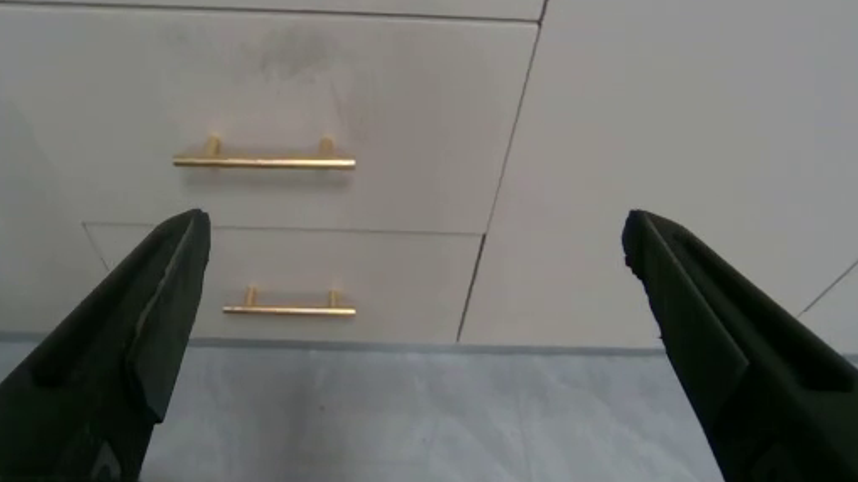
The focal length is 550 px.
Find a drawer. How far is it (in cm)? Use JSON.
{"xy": [130, 83], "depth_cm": 40.9}
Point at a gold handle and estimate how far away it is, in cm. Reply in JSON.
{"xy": [201, 160], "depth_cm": 44.4}
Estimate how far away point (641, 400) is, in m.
0.790
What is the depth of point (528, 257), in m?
0.569
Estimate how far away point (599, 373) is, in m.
0.813
